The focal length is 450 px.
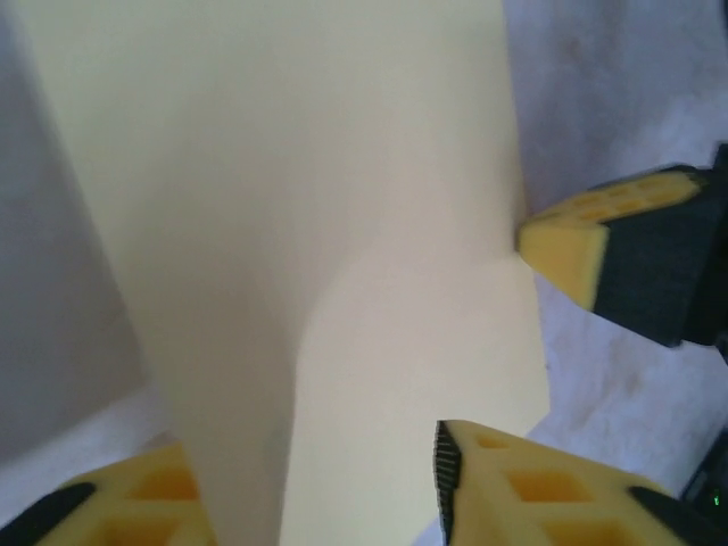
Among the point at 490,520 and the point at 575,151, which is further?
the point at 575,151

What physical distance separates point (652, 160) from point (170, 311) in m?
0.294

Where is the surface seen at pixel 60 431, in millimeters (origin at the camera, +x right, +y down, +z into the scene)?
(-66, 35, 99)

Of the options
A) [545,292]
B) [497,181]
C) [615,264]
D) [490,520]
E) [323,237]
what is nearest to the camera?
[490,520]

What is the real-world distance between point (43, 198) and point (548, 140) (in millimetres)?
195

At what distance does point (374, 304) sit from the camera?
15.1 centimetres

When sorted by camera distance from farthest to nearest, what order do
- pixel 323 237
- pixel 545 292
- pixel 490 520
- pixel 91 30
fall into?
1. pixel 545 292
2. pixel 323 237
3. pixel 91 30
4. pixel 490 520

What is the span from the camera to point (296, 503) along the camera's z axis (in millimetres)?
140

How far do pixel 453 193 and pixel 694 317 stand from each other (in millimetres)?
99

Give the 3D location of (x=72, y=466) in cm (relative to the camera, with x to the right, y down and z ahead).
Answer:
(-6.5, 4.4, 10.1)

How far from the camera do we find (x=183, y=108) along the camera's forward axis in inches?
4.25

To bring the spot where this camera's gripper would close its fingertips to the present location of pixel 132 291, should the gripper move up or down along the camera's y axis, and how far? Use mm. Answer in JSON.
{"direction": "up", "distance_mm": 31}

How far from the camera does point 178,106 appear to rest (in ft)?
0.351

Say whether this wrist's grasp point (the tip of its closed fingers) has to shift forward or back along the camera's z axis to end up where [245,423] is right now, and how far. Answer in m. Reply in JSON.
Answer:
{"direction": "forward", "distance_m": 0.033}

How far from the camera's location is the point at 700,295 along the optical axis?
6.24 inches

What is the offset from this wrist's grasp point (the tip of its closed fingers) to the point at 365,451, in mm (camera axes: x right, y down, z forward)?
(2, 26, 62)

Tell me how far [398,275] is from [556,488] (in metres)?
0.093

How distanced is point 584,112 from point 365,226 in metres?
0.148

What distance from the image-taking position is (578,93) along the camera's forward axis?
8.48 inches

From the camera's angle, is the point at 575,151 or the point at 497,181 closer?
the point at 497,181

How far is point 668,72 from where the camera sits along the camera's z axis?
0.276 meters

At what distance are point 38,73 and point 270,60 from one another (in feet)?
0.176

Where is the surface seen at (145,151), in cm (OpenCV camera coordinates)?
(-4.9, -2.9, 10.4)

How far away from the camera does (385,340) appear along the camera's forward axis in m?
0.155

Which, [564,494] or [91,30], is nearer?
[564,494]

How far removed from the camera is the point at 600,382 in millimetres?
263

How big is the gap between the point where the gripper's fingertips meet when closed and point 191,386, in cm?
4.9
